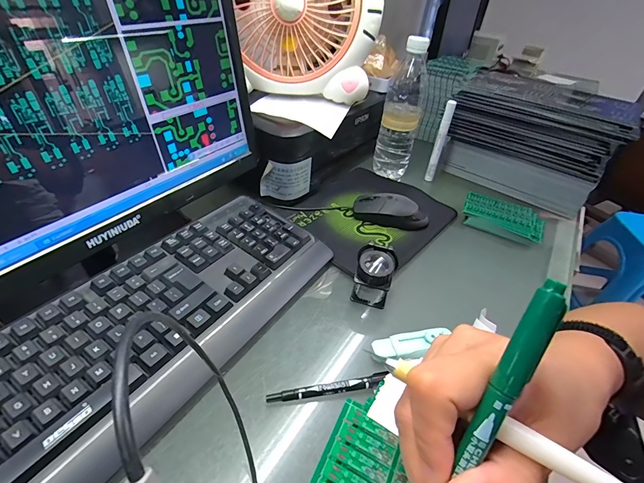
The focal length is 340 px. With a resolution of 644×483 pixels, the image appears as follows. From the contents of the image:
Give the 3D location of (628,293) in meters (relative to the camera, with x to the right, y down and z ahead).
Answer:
(1.129, 0.191, 1.251)

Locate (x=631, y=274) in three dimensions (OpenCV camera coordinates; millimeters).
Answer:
(1071, 114, 1175)

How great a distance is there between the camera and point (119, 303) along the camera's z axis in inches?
12.46

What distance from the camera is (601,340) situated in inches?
9.38

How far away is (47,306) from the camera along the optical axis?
0.992ft

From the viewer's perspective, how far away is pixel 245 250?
400 mm

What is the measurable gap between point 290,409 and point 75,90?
328mm

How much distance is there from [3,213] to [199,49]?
39.4 cm

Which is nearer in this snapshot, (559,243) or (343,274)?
(343,274)

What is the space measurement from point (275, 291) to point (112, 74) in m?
0.259

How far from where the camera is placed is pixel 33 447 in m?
0.228

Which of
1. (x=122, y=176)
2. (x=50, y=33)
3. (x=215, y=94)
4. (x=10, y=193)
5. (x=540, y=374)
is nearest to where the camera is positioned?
(x=540, y=374)

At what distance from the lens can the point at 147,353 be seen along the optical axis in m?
0.288

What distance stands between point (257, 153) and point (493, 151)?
0.406 m

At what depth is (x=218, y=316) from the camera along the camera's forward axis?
333 mm

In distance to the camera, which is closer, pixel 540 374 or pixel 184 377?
pixel 540 374

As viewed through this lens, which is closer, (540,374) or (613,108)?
(540,374)

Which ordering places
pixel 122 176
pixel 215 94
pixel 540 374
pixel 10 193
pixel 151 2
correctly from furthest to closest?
1. pixel 122 176
2. pixel 10 193
3. pixel 215 94
4. pixel 151 2
5. pixel 540 374

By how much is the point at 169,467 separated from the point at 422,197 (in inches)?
19.98

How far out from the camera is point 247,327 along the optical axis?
34.5cm

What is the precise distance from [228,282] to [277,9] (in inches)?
14.55

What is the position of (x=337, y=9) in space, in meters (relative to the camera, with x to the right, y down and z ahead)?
(0.022, -0.330, 0.482)

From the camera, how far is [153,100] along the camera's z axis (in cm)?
34.4
